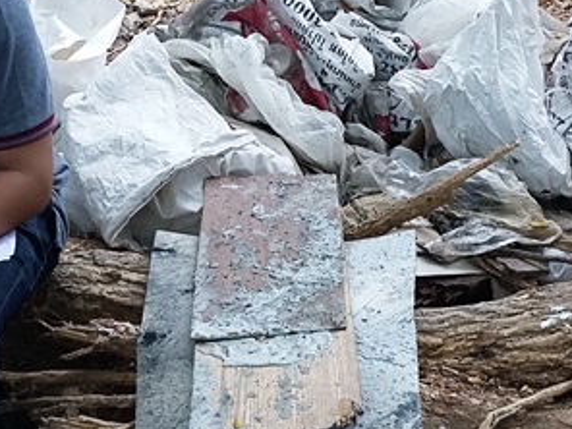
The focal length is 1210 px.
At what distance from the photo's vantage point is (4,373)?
243cm

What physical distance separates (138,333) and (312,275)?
361 millimetres

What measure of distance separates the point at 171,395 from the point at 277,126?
1014 mm

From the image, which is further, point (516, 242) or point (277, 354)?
point (516, 242)

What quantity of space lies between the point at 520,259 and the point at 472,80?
0.55 meters

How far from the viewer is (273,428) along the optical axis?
2003 mm

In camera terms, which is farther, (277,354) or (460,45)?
(460,45)

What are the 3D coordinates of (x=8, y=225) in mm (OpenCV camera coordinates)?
(-509, 20, 2228)

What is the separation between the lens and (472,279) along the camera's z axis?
2693 millimetres

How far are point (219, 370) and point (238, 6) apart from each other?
4.70 ft

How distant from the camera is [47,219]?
2.43m

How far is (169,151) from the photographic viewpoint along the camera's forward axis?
9.10ft

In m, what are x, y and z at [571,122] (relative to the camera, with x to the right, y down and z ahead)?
(0.73, -0.23, 3.11)

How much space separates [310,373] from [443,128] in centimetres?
115

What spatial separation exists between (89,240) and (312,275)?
63 centimetres

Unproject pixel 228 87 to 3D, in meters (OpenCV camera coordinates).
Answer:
(-0.15, -0.33, 3.13)

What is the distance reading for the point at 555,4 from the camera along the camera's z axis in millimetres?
4651

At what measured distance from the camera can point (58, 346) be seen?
255 centimetres

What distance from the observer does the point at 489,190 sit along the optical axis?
2.89m

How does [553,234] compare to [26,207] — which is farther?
[553,234]

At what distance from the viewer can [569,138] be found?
3.10m
